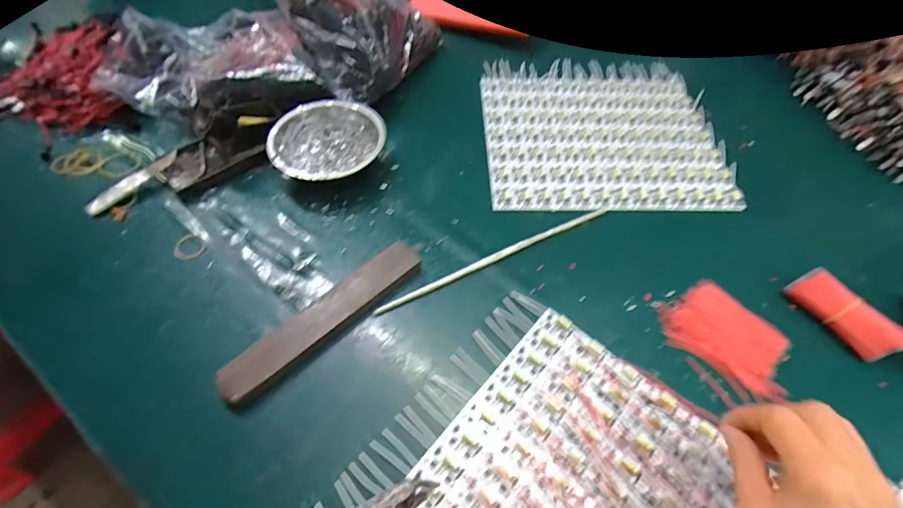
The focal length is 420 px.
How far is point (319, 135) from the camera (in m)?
0.469
